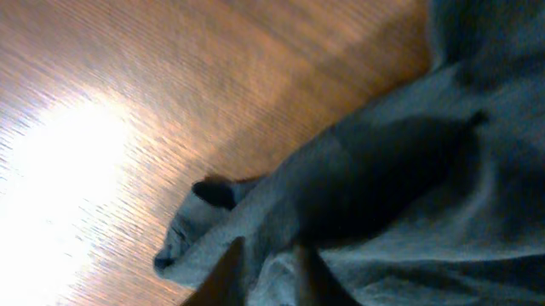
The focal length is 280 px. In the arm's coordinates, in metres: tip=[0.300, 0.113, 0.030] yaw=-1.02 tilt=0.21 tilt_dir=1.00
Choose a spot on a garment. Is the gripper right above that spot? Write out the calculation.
Garment: at (383, 171)
Where the gripper would land: (275, 220)
Offset right in the picture ≈ 0.042 m
Offset up in the picture ≈ 0.022 m
Picture right, in the arm's axes = (cos(yaw), sin(yaw)) = (cos(-1.02), sin(-1.02)) = (0.523, -0.852)
Picture up, in the arm's axes = (-sin(yaw), cos(yaw)) = (0.852, 0.523)
Move = offset right × picture right + offset up × picture up = 0.042 × (0.523, -0.852) + 0.022 × (0.852, 0.523) = (0.041, -0.024) m
Target = tip + move = (0.300, 0.113) + (0.041, -0.024) = (0.341, 0.089) m
Distance to move = √(0.041² + (-0.024)²) = 0.048 m
Lined up (within 0.02 m)? 0.048 ≥ 0.02, so no
